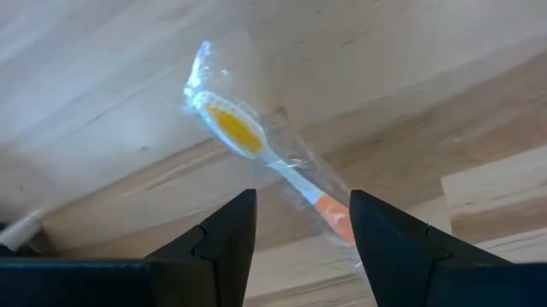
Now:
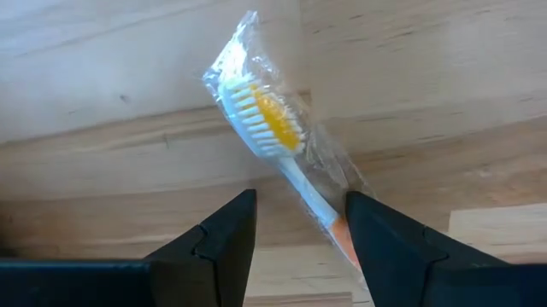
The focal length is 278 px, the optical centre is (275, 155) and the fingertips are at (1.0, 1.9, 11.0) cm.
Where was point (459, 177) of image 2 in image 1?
[437, 147]
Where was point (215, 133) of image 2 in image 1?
[220, 159]
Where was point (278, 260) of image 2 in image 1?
[297, 252]
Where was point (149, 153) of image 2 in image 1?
[174, 187]
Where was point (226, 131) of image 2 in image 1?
[229, 155]
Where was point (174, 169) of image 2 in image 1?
[196, 194]
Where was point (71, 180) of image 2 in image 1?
[123, 220]
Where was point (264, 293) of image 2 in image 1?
[293, 285]
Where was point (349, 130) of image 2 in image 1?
[326, 131]
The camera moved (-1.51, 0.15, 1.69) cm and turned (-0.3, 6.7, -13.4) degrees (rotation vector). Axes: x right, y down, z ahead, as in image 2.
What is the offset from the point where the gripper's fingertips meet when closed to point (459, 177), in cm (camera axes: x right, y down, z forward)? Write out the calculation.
Same point in image 1: (437, 147)
Lens distortion: small
Without the rotation = (437, 147) rotated by (0.3, -6.7, 13.4) degrees = (394, 178)
Shift in x = 394 - 459 = -65 px
Pixels from centre = 394 - 275 = 119 px
Depth = (focal length * move right - pixels from centre * move ahead) / shift = (278 * (-1.51) - 119 * 1.69) / (-65) = (-419.78 - 201.11) / (-65) = -620.89 / (-65) = 9.6 cm
Right of the camera = (x - centre x) * depth / focal length = (459 - 275) * 9.6 / 278 = 6.4 cm
Down from the camera = (y - centre y) * depth / focal length = (177 - 155) * 9.6 / 278 = 0.8 cm
Offset = (right, down, depth) - fingertips = (6.4, 0.8, 9.6) - (1.0, 1.9, 11.0) = (5.4, -1.1, -1.4) cm
Is that point where the fingertips would close? no
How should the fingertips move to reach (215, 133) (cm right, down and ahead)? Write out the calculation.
Same point in image 1: (220, 159)
Lens distortion: small
Without the rotation = (220, 159) rotated by (0.3, -6.7, 13.4) degrees = (186, 141)
Shift in x = 186 - 215 = -29 px
Pixels from centre = 186 - 275 = -89 px
Depth = (focal length * move right - pixels from centre * move ahead) / shift = (278 * (-1.51) - (-89) * 1.69) / (-29) = (-419.78 - (-150.41)) / (-29) = -269.37 / (-29) = 9.3 cm
Right of the camera = (x - centre x) * depth / focal length = (215 - 275) * 9.3 / 278 = -2.0 cm
Down from the camera = (y - centre y) * depth / focal length = (133 - 155) * 9.3 / 278 = -0.7 cm
Offset = (right, down, depth) - fingertips = (-2.0, -0.7, 9.3) - (1.0, 1.9, 11.0) = (-3.0, -2.6, -1.7) cm
Is that point where the fingertips would close? no
